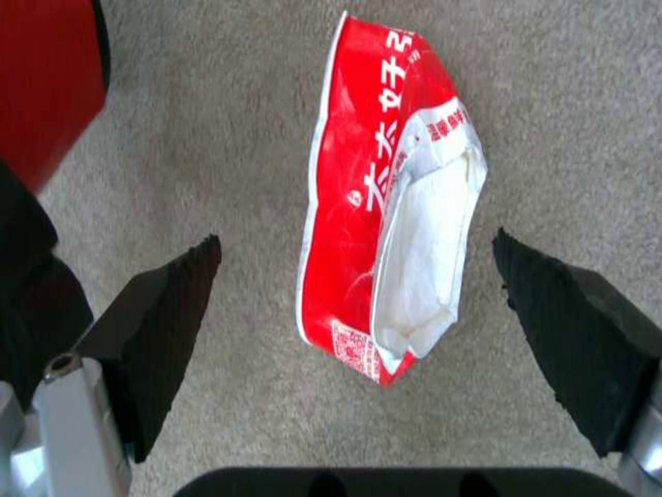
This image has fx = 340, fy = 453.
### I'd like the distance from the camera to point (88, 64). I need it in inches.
Roughly 9.0 in.

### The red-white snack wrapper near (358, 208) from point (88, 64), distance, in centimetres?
20.0 cm or so.

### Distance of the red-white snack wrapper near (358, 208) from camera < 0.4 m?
Yes

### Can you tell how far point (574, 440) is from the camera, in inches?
I'd say 7.5 in.

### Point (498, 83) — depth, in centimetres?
18.5 cm.

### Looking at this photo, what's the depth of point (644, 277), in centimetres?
The depth is 16.7 cm.

